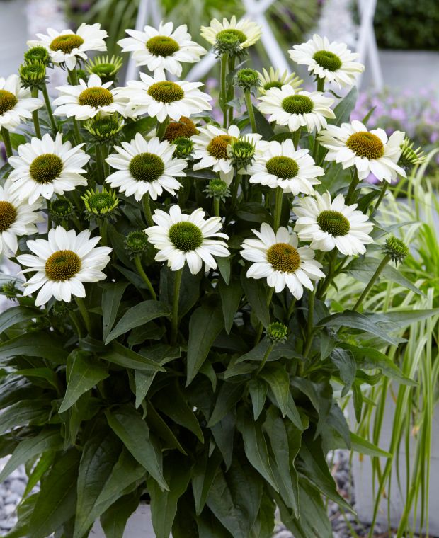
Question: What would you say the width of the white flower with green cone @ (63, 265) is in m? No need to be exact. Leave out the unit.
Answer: 0.09

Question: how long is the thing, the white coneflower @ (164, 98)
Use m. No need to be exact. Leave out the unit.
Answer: 0.10

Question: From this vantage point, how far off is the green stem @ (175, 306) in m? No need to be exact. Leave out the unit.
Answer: 1.12

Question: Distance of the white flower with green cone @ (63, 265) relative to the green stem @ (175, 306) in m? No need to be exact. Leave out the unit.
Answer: 0.13

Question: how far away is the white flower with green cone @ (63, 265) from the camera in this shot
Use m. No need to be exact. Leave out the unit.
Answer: 1.06

